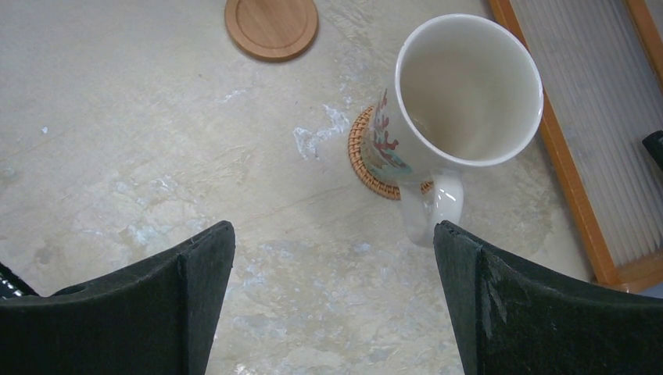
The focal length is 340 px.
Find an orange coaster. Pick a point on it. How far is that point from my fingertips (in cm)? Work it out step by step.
Where the fingertips would meet: at (334, 227), depth ≈ 15.0 cm
Orange coaster: at (272, 25), depth ≈ 32.9 cm
Forward = object depth - fingertip depth = 32.9 - 15.0 = 17.9 cm
Right of the fingertips ≈ -6.2 cm
Down from the fingertips ≈ -17.9 cm
Total distance = √(forward² + right² + down²) = √(17.9² + (-6.2)² + (-17.9)²) = 26.1 cm
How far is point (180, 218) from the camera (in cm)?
29.8
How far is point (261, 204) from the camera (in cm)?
31.0
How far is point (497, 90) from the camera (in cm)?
22.7
